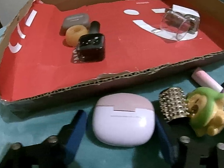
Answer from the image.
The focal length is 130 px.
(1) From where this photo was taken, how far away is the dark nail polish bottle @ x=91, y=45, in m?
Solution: 0.153
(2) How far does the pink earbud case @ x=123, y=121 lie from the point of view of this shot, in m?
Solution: 0.094
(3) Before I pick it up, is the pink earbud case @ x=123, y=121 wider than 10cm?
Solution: No.
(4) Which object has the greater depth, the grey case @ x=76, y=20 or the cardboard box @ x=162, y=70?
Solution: grey case
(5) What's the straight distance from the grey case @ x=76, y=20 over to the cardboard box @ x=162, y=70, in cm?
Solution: 17.0
